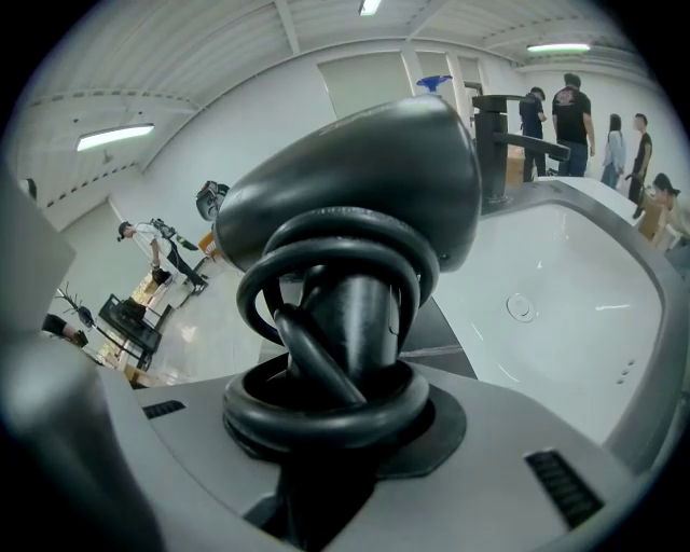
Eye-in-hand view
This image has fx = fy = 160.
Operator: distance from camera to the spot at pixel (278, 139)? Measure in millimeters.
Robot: 2156 millimeters
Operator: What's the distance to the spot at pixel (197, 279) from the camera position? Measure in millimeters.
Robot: 2217 millimeters
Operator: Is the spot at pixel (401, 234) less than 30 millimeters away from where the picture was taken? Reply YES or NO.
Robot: NO
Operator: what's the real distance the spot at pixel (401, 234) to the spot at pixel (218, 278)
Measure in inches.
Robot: 117.8 inches
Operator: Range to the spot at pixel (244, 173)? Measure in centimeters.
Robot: 237.6 centimeters
